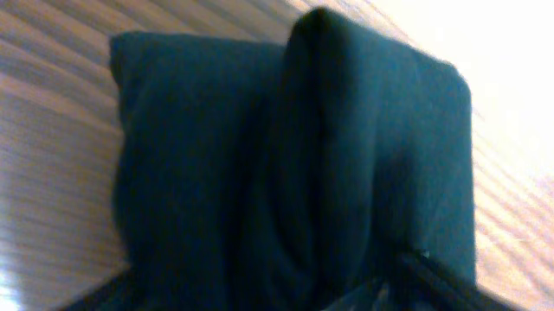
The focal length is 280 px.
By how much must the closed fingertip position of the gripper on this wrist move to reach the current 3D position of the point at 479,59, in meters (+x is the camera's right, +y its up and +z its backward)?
(0.132, 0.097, -0.086)

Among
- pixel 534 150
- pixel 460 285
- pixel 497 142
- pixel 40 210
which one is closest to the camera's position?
pixel 460 285

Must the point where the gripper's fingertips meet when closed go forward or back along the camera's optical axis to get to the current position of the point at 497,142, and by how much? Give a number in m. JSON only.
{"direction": "forward", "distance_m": 0.096}

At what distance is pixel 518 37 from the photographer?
0.20 metres

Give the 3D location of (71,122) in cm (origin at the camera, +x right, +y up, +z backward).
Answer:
(-6.5, 1.0, -8.7)

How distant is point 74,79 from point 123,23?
2.4 centimetres

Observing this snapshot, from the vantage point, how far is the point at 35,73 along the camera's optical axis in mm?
83

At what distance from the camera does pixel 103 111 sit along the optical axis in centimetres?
9.0

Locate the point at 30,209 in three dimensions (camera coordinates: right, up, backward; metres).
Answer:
(-0.073, -0.016, -0.082)

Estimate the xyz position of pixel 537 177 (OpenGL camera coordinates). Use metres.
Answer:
(0.201, -0.017, -0.216)

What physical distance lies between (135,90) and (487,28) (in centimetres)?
21.8

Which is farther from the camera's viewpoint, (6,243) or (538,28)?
(538,28)

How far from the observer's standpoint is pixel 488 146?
18.7 centimetres

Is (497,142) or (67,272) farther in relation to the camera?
(497,142)

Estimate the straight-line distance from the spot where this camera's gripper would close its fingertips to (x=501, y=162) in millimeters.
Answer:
187

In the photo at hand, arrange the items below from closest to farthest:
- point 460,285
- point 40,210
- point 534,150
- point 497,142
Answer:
point 460,285 → point 40,210 → point 497,142 → point 534,150

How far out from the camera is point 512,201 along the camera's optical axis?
0.656 ft

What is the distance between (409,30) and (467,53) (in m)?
0.05

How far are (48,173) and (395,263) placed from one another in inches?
4.29

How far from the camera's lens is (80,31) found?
0.09m

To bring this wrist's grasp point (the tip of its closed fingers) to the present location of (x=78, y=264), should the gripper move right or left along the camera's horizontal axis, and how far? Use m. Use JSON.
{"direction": "left", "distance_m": 0.062}

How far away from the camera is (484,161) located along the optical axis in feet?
0.60

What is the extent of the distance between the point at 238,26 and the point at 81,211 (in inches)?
3.37

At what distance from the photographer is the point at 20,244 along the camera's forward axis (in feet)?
0.27

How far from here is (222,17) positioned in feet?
0.35

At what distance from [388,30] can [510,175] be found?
145 mm

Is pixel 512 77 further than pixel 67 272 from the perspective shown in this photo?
Yes
